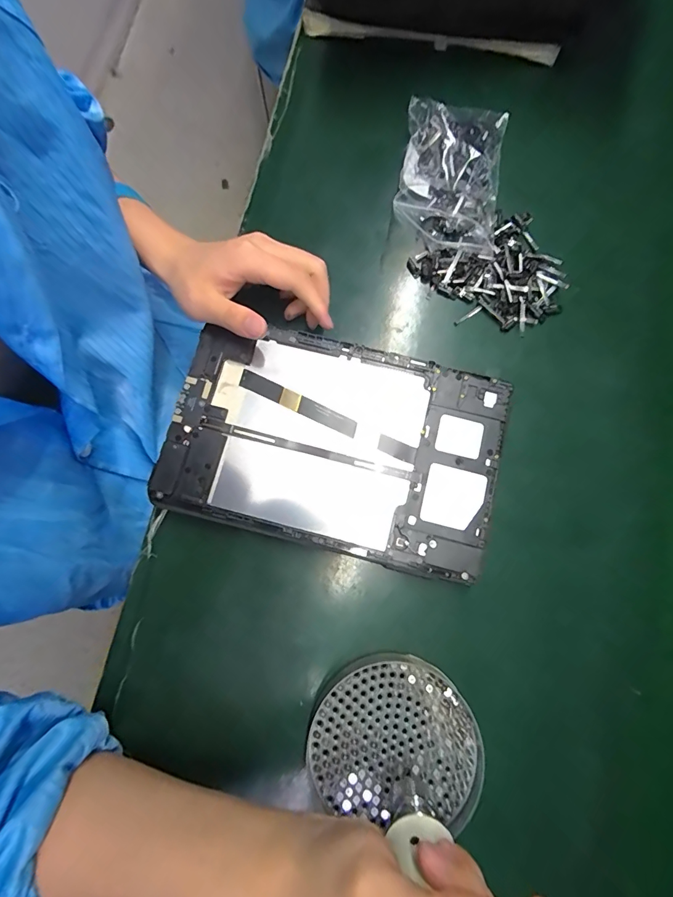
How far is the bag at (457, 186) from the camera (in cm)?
35.0
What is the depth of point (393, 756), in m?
0.27
